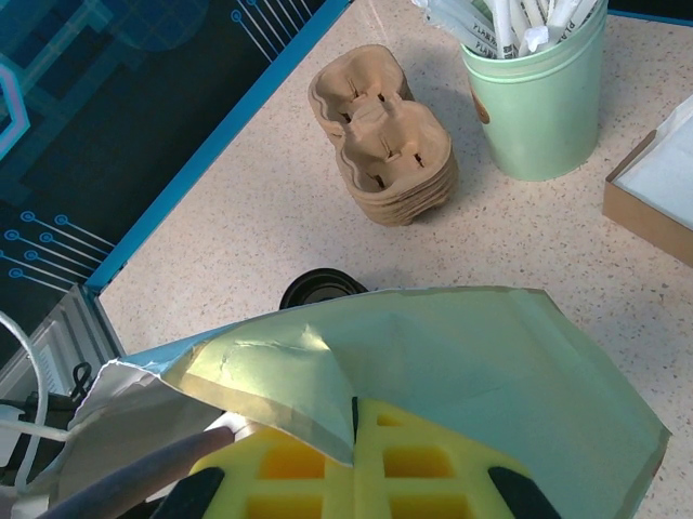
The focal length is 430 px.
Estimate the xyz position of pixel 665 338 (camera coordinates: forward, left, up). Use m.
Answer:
(0.327, -0.247, -0.059)

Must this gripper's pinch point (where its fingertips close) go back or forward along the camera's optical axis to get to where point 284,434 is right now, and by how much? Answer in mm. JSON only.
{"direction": "back", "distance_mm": 20}

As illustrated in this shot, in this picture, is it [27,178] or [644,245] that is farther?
[27,178]

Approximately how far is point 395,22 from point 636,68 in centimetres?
34.2

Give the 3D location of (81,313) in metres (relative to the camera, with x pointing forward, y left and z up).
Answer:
(0.688, 0.436, -0.081)

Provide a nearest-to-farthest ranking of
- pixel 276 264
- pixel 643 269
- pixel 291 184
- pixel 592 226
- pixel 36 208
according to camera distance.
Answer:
pixel 643 269
pixel 592 226
pixel 276 264
pixel 291 184
pixel 36 208

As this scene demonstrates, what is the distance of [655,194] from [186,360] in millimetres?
370

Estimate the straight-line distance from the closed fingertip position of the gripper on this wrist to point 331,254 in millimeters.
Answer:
416

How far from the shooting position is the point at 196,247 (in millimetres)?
624

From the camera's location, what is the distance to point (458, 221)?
1.475 feet

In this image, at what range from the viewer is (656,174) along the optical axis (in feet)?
1.094

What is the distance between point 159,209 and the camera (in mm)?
723

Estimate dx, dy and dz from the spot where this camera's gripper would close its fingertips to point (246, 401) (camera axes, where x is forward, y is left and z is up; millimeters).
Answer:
(-12, 21, 8)

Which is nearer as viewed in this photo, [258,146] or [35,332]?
[258,146]

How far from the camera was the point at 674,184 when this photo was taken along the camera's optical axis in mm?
325

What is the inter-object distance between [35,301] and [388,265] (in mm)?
622

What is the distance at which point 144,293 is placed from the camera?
635mm

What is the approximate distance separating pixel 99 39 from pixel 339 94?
358mm

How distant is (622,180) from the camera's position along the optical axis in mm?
340

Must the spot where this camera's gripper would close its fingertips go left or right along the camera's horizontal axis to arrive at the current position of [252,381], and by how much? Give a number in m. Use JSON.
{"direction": "left", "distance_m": 0.020}

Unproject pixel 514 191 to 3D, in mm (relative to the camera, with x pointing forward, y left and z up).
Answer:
(433, -171, 74)

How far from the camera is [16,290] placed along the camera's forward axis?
677mm

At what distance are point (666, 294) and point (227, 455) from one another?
387 millimetres

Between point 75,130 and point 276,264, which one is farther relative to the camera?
point 75,130

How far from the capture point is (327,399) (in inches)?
3.19

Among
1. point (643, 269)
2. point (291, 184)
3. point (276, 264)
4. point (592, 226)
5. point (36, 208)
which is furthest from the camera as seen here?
point (36, 208)

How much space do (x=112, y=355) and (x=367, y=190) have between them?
18.12 inches
